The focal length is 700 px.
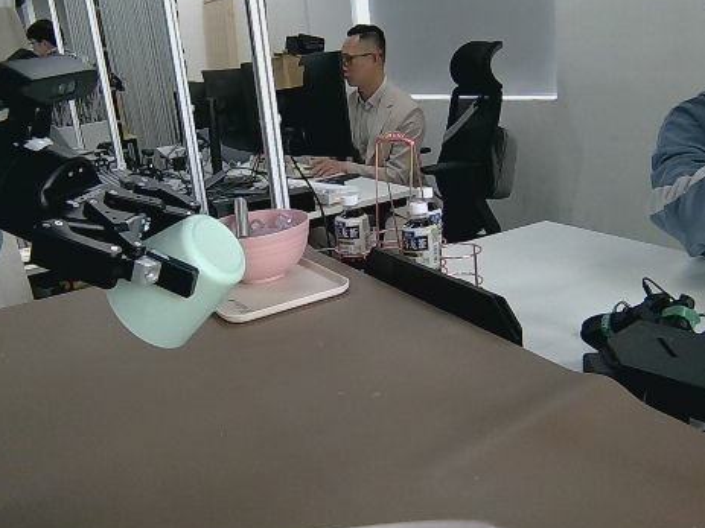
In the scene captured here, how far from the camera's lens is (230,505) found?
629mm

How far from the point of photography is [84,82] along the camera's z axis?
502 millimetres

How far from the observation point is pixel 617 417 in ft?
2.303

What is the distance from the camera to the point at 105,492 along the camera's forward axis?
667mm

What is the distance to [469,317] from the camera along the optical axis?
0.975 metres

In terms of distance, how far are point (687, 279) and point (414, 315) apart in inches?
24.19

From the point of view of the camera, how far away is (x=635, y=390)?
0.762 meters

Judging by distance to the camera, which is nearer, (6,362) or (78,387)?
(78,387)

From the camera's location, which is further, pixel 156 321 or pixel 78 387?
pixel 78 387

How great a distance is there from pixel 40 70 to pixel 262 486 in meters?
0.405

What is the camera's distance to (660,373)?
739mm

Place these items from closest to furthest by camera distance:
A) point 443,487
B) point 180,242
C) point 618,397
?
point 180,242 < point 443,487 < point 618,397

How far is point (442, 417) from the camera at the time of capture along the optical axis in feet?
2.427

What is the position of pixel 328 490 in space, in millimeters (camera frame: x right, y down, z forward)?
(-22, 204, 637)

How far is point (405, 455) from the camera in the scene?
679 millimetres

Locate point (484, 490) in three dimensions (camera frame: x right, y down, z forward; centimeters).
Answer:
(11.4, 19.6, 61.6)

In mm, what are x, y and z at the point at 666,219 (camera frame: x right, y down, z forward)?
(558, -79, 1274)

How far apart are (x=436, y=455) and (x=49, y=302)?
2.823 feet

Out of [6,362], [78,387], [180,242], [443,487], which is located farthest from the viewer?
[6,362]

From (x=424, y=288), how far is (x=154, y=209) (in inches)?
23.99

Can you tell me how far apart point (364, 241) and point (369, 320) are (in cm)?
31.8

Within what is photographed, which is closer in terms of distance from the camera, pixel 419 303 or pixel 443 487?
pixel 443 487

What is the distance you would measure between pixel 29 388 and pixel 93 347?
0.130 m
